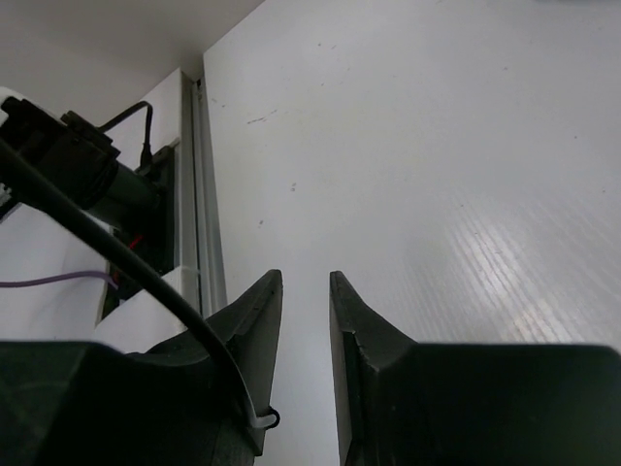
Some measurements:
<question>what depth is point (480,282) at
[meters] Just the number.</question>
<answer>0.202</answer>
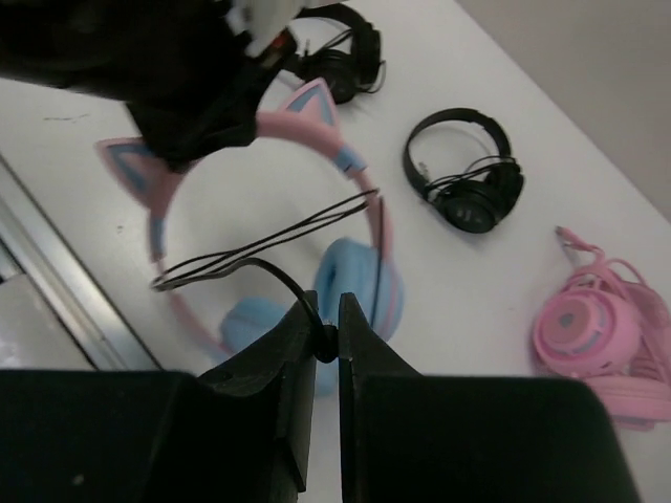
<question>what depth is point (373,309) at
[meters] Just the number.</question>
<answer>0.259</answer>
